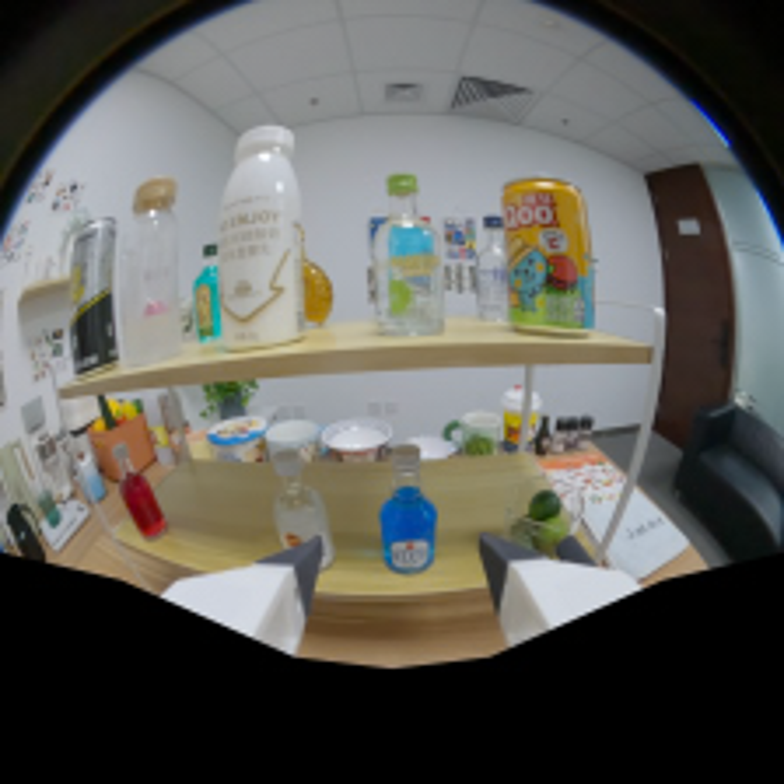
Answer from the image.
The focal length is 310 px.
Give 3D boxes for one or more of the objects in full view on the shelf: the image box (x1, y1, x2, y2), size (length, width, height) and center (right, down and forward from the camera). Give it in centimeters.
1. blue liquid bottle: [378, 444, 438, 574], [3.3, 2.9, 9.8], [1.1, 8.9, 19.1] cm

